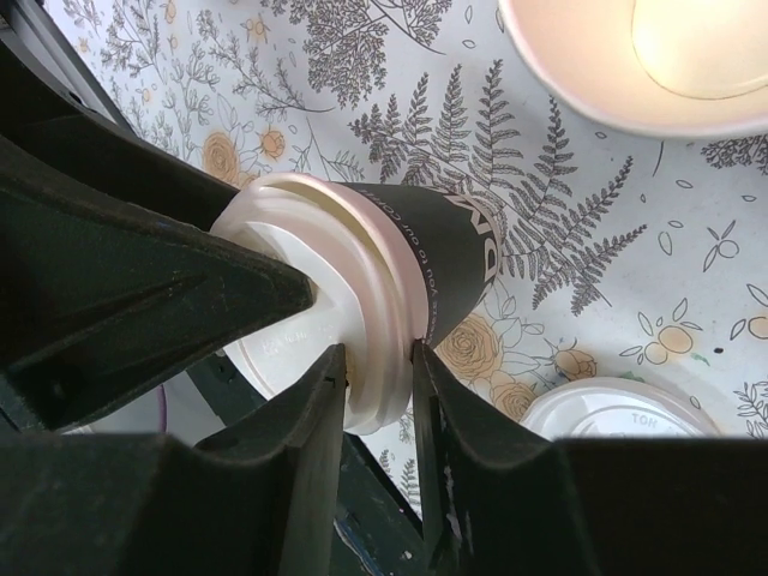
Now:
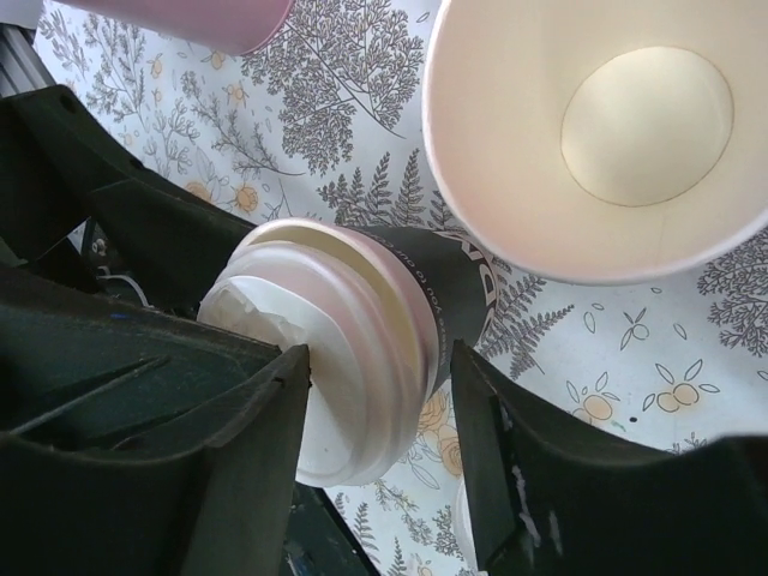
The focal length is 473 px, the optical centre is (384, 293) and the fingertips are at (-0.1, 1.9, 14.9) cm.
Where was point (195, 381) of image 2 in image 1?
[225, 304]
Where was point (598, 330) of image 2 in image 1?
[675, 251]
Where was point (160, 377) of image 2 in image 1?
[188, 300]
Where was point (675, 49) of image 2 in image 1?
out of view
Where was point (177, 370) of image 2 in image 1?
[208, 291]
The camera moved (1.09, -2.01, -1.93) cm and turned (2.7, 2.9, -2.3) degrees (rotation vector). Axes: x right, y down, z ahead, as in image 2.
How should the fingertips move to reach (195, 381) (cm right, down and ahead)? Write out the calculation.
Same point in image 1: (225, 304)
Lens distortion: small
With the camera's turn undone = (225, 304) rotated by (-2.7, -2.9, 2.3) degrees = (197, 320)
Shift in y = 320 - 381 = -61 px
Pixels from centre = 320 - 293 = 27 px
Depth = (focal length × move down - pixels from centre × move ahead) / shift = (473 × (-2.01) - 27 × (-1.93)) / (-61) = (-950.73 - (-52.11)) / (-61) = -898.62 / (-61) = 14.7 cm
Right of the camera = (x - centre x) × depth / focal length = (195 - 384) × 14.7 / 473 = -5.9 cm
Down from the camera = (y - centre y) × depth / focal length = (381 - 293) × 14.7 / 473 = 2.7 cm
Offset = (right, down, depth) - fingertips = (-5.9, 2.7, 14.7) - (-0.1, 1.9, 14.9) = (-5.8, 0.8, -0.2) cm
Between the fingers? no
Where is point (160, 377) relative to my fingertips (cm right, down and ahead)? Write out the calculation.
Same point in image 1: (188, 300)
Lens distortion: small
With the camera's turn undone = (188, 300) rotated by (-2.7, -2.9, 2.3) degrees = (158, 314)
Shift in y = 314 - 377 = -63 px
Pixels from centre = 314 - 293 = 21 px
Depth = (focal length × move down - pixels from centre × move ahead) / shift = (473 × (-2.01) - 21 × (-1.93)) / (-63) = (-950.73 - (-40.53)) / (-63) = -910.2 / (-63) = 14.4 cm
Right of the camera = (x - centre x) × depth / focal length = (160 - 384) × 14.4 / 473 = -6.8 cm
Down from the camera = (y - centre y) × depth / focal length = (377 - 293) × 14.4 / 473 = 2.6 cm
Offset = (right, down, depth) - fingertips = (-6.8, 2.6, 14.4) - (-0.1, 1.9, 14.9) = (-6.7, 0.7, -0.5) cm
Between the fingers? no
